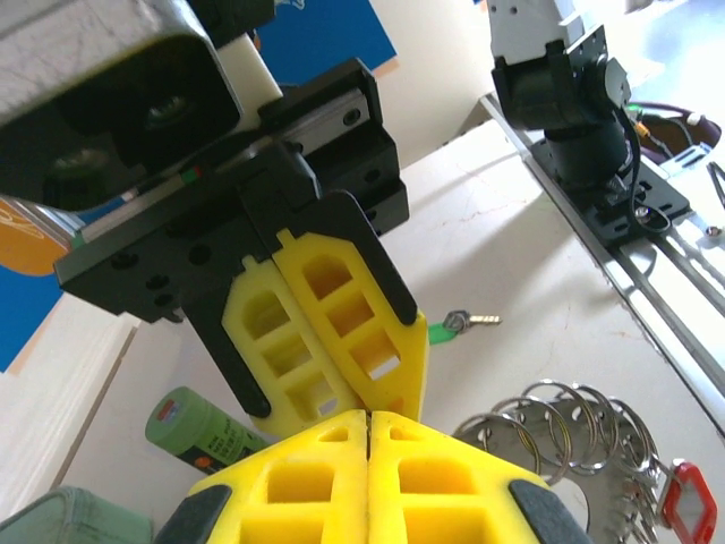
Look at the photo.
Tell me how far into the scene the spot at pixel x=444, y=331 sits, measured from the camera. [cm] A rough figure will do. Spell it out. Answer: Forty centimetres
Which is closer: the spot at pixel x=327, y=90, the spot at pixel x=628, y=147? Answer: The spot at pixel x=327, y=90
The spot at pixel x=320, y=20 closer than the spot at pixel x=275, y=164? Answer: No
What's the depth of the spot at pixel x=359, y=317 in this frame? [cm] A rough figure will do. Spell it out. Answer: Twelve centimetres
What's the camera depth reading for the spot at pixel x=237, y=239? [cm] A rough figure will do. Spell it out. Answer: Twelve centimetres
